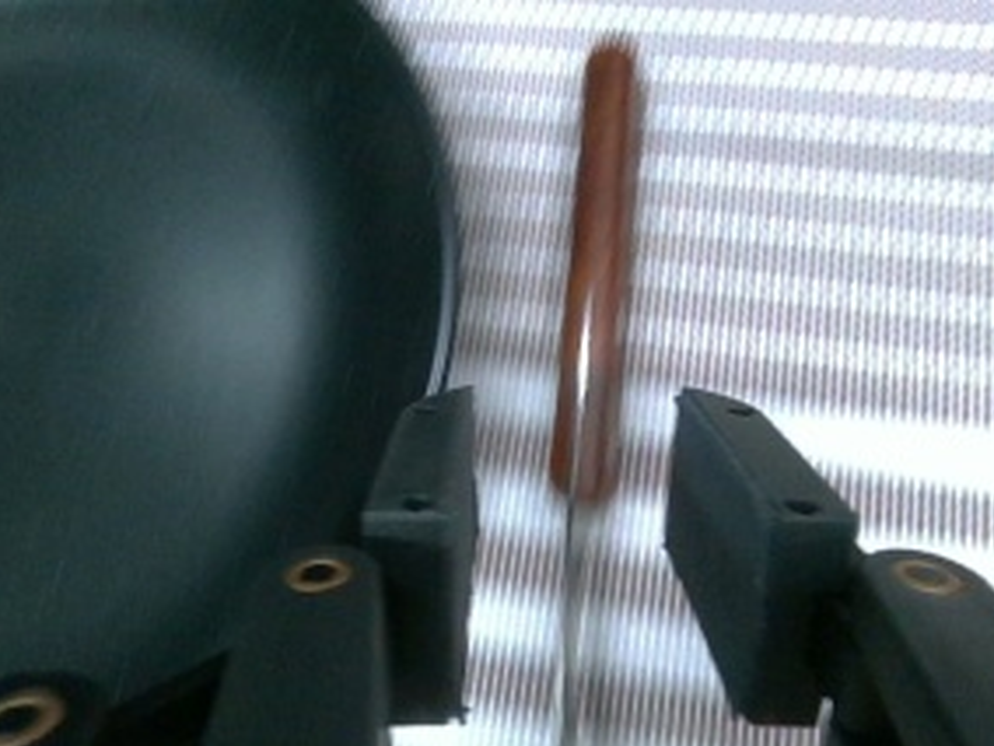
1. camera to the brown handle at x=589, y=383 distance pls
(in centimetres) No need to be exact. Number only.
15
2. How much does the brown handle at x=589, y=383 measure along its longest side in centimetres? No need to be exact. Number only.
10
